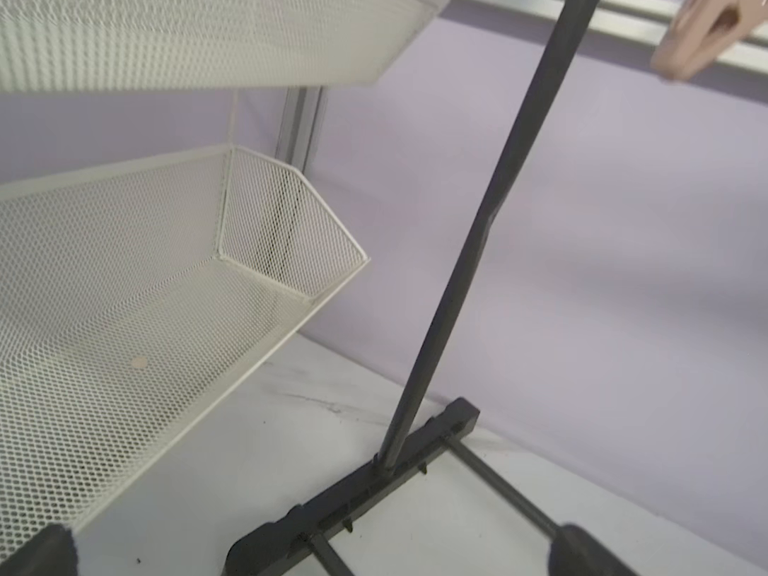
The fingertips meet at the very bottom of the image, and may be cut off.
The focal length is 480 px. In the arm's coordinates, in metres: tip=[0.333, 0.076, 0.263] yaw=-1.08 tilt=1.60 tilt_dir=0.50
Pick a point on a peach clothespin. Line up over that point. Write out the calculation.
Peach clothespin: at (731, 3)
Spot straight below the gripper: below the image
Gap right in the image ≈ 0.107 m
Gap up in the image ≈ 0.113 m
Image right, in the arm's axes = (cos(yaw), sin(yaw)) = (cos(-1.08), sin(-1.08)) = (0.471, -0.882)
Image up, in the arm's axes = (-sin(yaw), cos(yaw)) = (0.882, 0.471)
Move = gap right × image right + gap up × image up = 0.107 × (0.471, -0.882) + 0.113 × (0.882, 0.471) = (0.150, -0.041) m
New position = tip + move = (0.333, 0.076) + (0.150, -0.041) = (0.483, 0.035) m
Distance to move = √(0.150² + (-0.041)²) = 0.156 m
Lined up to begin with (within 0.02 m)? 0.156 ≥ 0.02, so no
